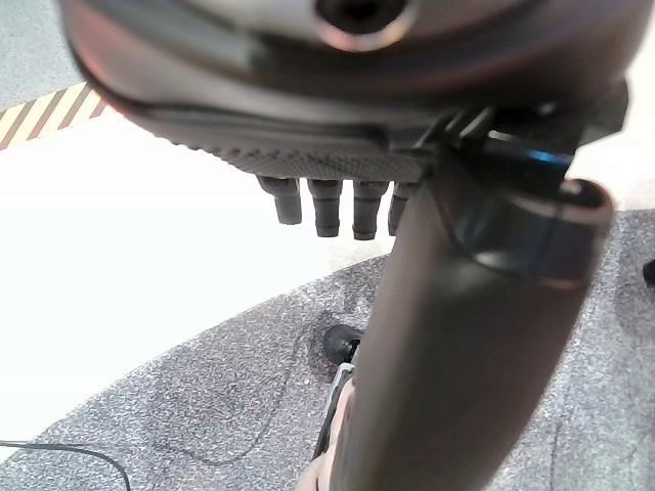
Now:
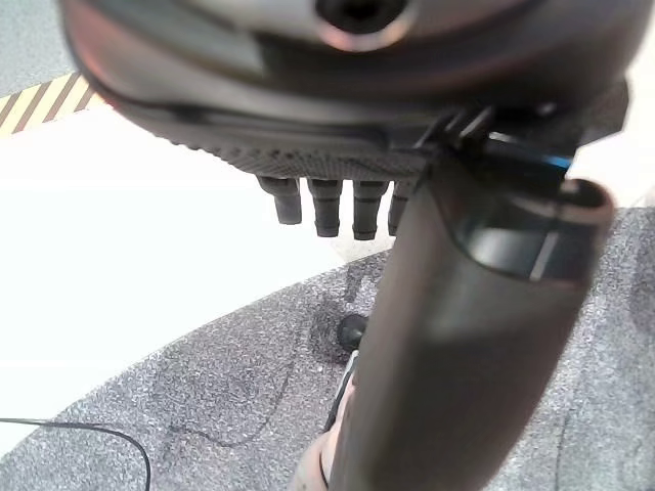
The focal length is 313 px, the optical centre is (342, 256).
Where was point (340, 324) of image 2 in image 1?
[325, 335]
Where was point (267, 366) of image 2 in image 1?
[253, 380]
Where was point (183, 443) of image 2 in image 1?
[167, 463]
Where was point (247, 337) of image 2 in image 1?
[231, 350]
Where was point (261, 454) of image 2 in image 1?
[247, 472]
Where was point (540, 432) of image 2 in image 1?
[533, 440]
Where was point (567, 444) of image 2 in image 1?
[560, 452]
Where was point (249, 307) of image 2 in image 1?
[233, 320]
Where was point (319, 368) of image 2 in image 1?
[306, 381]
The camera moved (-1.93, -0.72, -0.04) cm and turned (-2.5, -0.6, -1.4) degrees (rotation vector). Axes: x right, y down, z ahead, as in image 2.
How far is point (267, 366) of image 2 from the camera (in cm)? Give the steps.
In image 1: (253, 380)
Lens distortion: small
Without the rotation = (253, 380) rotated by (2.5, 0.6, 1.4) degrees = (255, 362)
Disparity in x = 255 - 267 = -12 px
Pixels from centre = 255 - 342 = -87 px
Depth = (focal length × move right - pixels from centre × move ahead) / disparity = (313 × (-1.93) - (-87) × (-0.04)) / (-12) = (-604.09 - 3.48) / (-12) = -607.57 / (-12) = 50.6 cm
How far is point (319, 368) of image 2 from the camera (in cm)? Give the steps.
In image 1: (306, 381)
Lens distortion: small
Without the rotation = (306, 381) rotated by (2.5, 0.6, 1.4) degrees = (307, 364)
Disparity in x = 307 - 319 = -12 px
Pixels from centre = 307 - 342 = -35 px
Depth = (focal length × move right - pixels from centre × move ahead) / disparity = (313 × (-1.93) - (-35) × (-0.04)) / (-12) = (-604.09 - 1.4) / (-12) = -605.49 / (-12) = 50.5 cm
